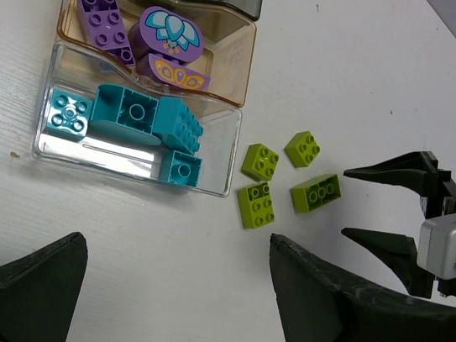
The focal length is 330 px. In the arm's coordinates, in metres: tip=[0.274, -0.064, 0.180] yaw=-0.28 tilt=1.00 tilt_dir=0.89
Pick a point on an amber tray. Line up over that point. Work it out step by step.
Amber tray: pixel (237, 62)
Spot straight below the gripper: (86, 223)
Offset right in the picture ≈ 0.127 m
Offset up in the picture ≈ 0.151 m
Picture right, in the arm's axes = (cos(yaw), sin(yaw)) = (cos(-0.28), sin(-0.28)) = (0.961, -0.276)
Picture up, in the arm's axes = (-sin(yaw), cos(yaw)) = (0.276, 0.961)
Move = offset right × picture right + offset up × picture up = 0.127 × (0.961, -0.276) + 0.151 × (0.276, 0.961) = (0.164, 0.110) m
New position = tip + move = (0.274, -0.064) + (0.164, 0.110) = (0.438, 0.046) m
Length of the move = √(0.164² + 0.110²) = 0.197 m
Lined up already (within 0.02 m)? 0.197 ≥ 0.02, so no
